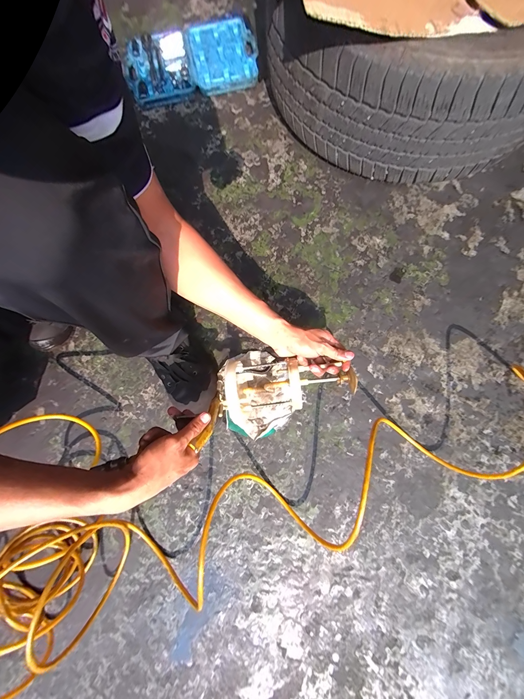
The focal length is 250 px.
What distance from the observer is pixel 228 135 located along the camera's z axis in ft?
2.324

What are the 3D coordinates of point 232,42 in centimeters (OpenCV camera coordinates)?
(-8.6, -91.2, 74.7)

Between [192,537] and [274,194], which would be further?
[274,194]

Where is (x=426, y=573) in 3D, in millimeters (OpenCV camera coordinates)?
(327, 446, 500)

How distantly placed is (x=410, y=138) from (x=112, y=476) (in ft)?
2.673

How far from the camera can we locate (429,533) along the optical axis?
20.21 inches

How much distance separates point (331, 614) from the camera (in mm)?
486

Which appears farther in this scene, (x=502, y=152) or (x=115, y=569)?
(x=502, y=152)

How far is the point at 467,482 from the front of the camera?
1.741 feet

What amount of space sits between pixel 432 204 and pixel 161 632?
1.158 m

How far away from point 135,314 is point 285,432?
41.5 cm

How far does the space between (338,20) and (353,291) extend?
446 millimetres

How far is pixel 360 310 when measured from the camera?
0.615 meters

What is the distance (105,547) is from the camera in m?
0.521

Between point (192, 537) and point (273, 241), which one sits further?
point (273, 241)

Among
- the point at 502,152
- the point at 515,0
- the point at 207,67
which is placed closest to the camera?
the point at 515,0

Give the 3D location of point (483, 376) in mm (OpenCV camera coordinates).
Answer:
(509, 63, 578)

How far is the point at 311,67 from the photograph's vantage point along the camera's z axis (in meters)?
0.512

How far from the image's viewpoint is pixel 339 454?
1.789ft

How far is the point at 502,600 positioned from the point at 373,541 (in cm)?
26.1

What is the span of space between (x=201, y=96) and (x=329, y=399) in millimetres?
930

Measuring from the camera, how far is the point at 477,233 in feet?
2.135

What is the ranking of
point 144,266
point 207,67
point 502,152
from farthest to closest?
point 207,67 → point 502,152 → point 144,266
